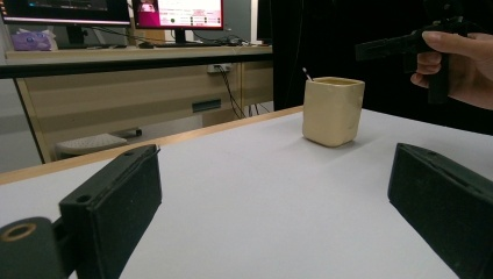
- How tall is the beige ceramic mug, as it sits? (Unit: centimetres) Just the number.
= 10.9
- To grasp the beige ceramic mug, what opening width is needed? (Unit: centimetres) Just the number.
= 9.6
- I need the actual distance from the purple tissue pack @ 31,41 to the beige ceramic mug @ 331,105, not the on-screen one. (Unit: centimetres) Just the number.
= 134.8
